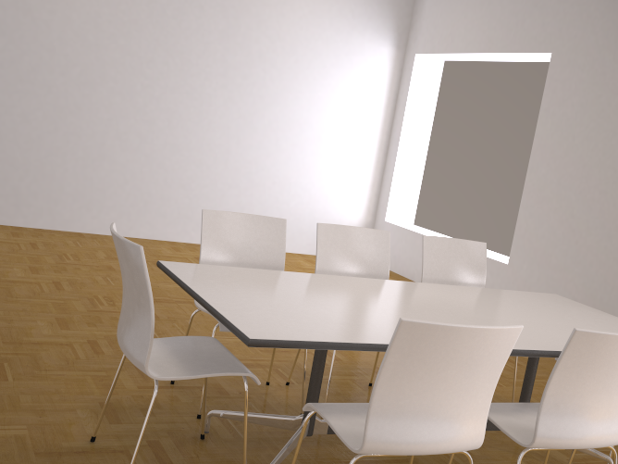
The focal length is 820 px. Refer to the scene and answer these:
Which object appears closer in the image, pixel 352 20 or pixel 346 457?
pixel 346 457

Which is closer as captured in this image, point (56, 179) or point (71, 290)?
point (71, 290)

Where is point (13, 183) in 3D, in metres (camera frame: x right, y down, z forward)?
(-2.82, -0.46, 8.05)

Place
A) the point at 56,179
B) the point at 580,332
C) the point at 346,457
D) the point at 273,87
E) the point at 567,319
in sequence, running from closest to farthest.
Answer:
the point at 580,332 < the point at 346,457 < the point at 567,319 < the point at 56,179 < the point at 273,87

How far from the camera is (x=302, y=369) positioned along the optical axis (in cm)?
495

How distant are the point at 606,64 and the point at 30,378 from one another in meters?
5.02

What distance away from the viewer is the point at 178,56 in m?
8.46

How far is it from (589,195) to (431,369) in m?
4.58

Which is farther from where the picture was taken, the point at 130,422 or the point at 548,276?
the point at 548,276

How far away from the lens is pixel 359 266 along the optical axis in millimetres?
4647

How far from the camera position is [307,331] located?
293cm

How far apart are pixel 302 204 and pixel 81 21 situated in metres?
2.99

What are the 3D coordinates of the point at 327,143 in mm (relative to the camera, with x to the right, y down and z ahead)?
(207, -1003, 9319)

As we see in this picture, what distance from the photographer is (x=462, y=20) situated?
855cm

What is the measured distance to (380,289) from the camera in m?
3.99

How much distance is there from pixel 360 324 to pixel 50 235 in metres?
5.47

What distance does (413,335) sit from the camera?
2.45m

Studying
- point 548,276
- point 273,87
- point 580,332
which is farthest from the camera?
point 273,87

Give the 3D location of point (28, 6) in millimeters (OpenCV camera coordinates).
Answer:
(-2590, -2084, 7823)

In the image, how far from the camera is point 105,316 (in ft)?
17.8

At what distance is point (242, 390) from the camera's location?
4.39 metres

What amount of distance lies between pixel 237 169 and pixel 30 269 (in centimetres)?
302

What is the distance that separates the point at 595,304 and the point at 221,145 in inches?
168
